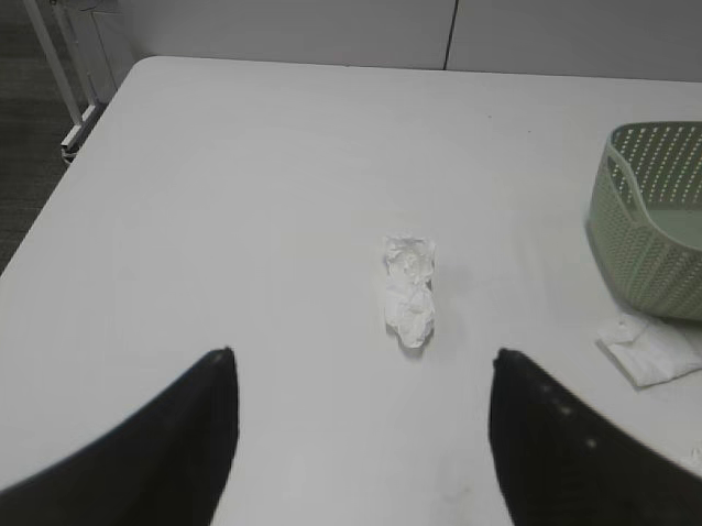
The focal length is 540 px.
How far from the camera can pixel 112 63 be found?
141.2cm

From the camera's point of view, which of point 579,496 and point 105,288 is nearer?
point 579,496

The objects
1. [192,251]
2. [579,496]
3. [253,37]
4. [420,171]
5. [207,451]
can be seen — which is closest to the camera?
[579,496]

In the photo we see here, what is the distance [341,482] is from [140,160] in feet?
1.26

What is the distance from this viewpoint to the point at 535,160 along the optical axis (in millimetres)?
580

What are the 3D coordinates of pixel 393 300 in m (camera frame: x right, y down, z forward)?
(0.033, 0.029, 0.419)

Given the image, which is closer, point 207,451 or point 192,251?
point 207,451

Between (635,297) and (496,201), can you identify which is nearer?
(635,297)

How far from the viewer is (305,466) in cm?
35.2

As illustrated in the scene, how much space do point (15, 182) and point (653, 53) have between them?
151.9 centimetres

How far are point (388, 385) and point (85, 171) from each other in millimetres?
372

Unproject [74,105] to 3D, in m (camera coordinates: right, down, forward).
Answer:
(-0.752, -0.430, 1.476)

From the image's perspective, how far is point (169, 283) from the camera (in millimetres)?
447

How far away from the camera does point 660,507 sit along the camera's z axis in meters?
0.07

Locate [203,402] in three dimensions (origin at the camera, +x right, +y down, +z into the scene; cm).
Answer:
(-2.6, 2.5, 9.7)

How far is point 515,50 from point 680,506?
70.9 centimetres

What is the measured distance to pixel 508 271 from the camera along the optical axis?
0.47 m

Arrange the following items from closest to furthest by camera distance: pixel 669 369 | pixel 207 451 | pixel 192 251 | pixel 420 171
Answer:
pixel 207 451 < pixel 669 369 < pixel 192 251 < pixel 420 171

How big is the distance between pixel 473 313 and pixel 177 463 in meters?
0.38

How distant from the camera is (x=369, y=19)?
2.168 feet

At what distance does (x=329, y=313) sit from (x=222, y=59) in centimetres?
42.9

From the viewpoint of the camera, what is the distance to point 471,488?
347mm

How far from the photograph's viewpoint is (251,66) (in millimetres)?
690
